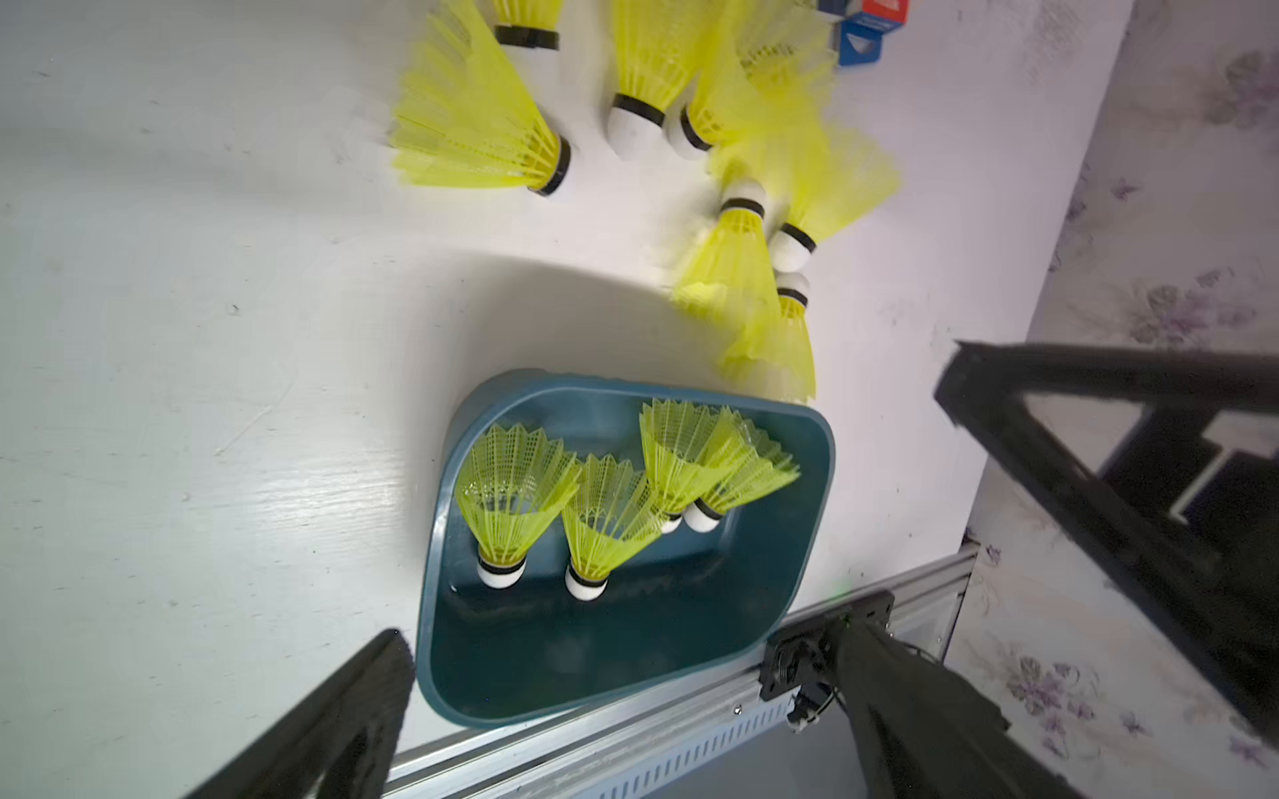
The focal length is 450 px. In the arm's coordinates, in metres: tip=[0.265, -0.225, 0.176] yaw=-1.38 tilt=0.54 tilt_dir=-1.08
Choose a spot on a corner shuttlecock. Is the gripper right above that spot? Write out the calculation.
Corner shuttlecock: pixel (695, 447)
Going straight down, the gripper lands at: (473, 407)
Error right in the image ≈ 0.116 m
Error up in the image ≈ -0.033 m
Image right, in the arm's axes = (cos(yaw), sin(yaw)) = (cos(-1.38), sin(-1.38)) = (0.190, -0.982)
Image up, in the arm's axes = (-sin(yaw), cos(yaw)) = (0.982, 0.190)
Move = error right × image right + error up × image up = 0.116 × (0.190, -0.982) + (-0.033) × (0.982, 0.190) = (-0.010, -0.120) m
Goal = tip + move = (0.265, -0.225) + (-0.010, -0.120) = (0.255, -0.345) m
Length of the move = √((-0.010)² + (-0.120)²) = 0.120 m
Lined up (within 0.02 m)? 0.120 ≥ 0.02, so no
